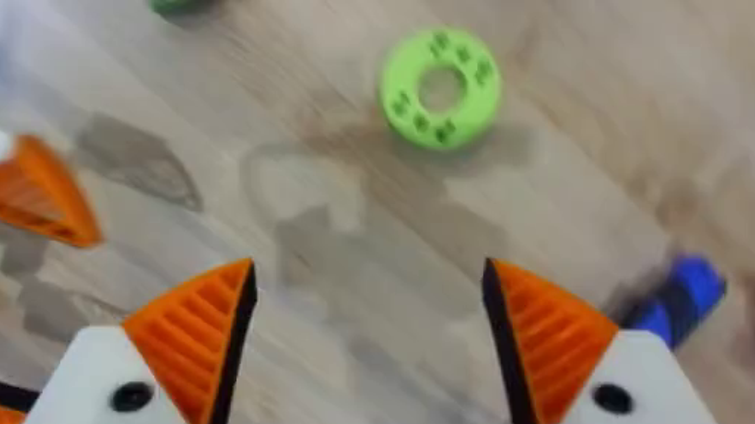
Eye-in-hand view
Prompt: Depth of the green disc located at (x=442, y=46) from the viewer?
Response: Somewhere near 39.5 centimetres.

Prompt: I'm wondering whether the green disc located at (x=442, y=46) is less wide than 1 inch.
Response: nope

